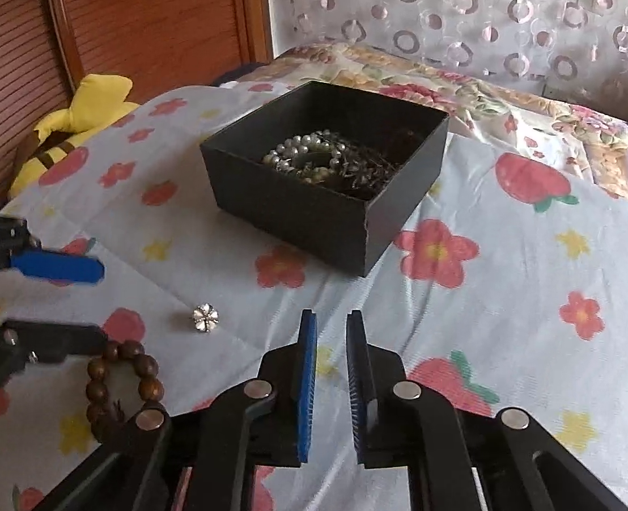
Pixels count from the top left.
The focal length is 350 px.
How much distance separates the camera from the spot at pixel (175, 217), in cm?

25.3cm.

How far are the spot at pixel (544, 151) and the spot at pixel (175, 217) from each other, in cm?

They're about 90.9cm apart.

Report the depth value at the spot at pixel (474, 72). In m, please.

1.617m.

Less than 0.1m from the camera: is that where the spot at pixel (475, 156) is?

No

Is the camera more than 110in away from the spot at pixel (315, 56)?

No

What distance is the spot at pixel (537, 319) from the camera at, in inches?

Looks like 6.8in.

